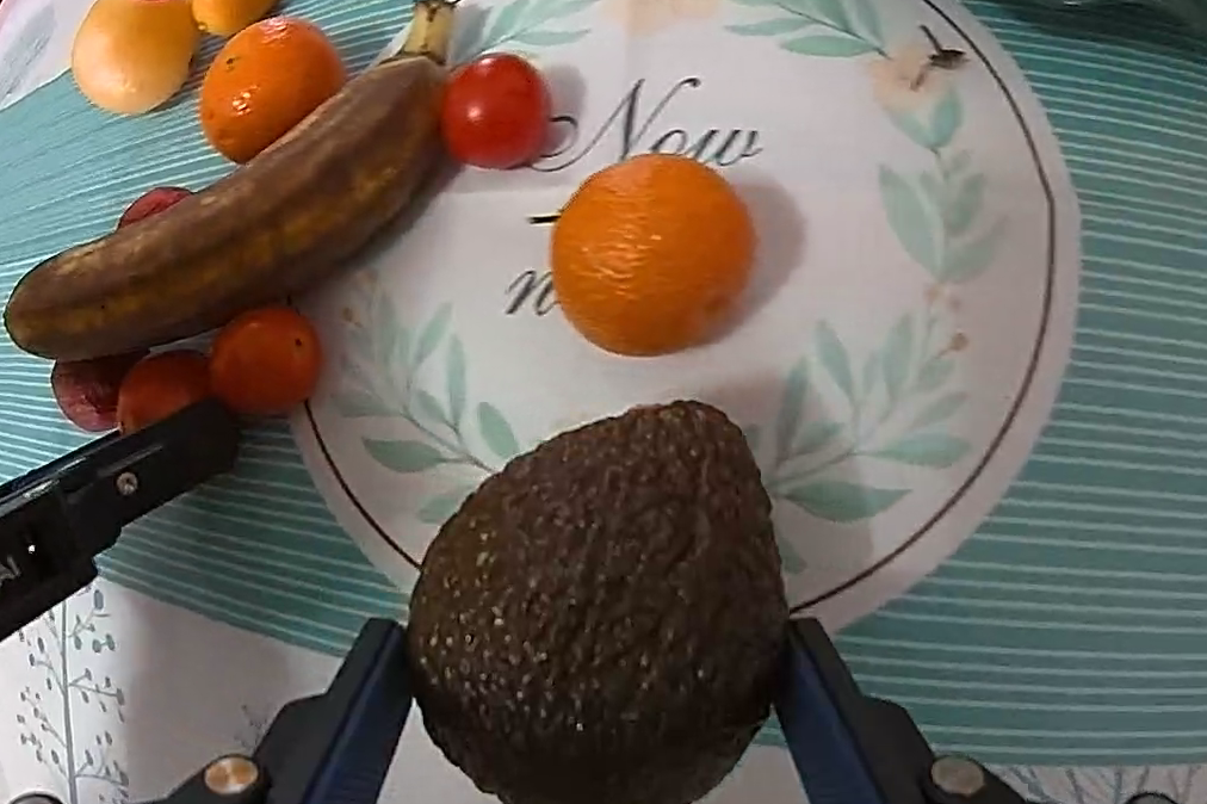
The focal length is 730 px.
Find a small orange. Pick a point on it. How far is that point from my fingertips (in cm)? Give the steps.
Where the fingertips would meet: at (598, 641), depth: about 12.9 cm
Small orange: at (651, 252), depth: about 12.3 cm
Forward = object depth - fingertip depth = 12.3 - 12.9 = -0.6 cm
Right of the fingertips: about 0.9 cm
Down from the fingertips: about -6.9 cm
Total distance = sqrt(forward^2 + right^2 + down^2) = sqrt((-0.6)^2 + 0.9^2 + (-6.9)^2) = 7.0 cm
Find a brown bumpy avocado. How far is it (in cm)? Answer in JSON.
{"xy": [599, 612], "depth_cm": 9.7}
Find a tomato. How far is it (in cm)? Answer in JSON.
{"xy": [493, 100], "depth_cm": 15.4}
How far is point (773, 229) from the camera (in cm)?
15.1
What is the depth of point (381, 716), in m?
0.095
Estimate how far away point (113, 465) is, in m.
0.136
